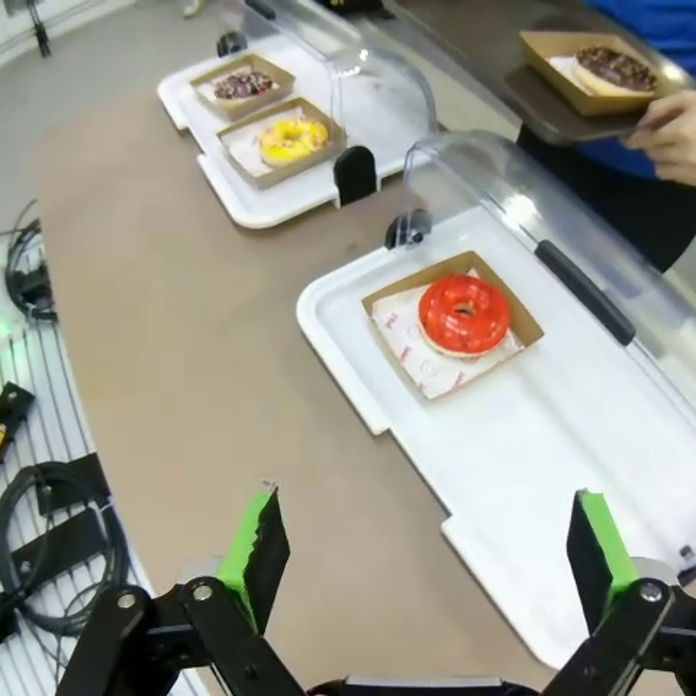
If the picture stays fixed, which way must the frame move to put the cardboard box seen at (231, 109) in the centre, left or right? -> left
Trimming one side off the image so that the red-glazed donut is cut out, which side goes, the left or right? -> right
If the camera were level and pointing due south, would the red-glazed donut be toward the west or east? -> west
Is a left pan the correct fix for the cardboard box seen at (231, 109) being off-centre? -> yes
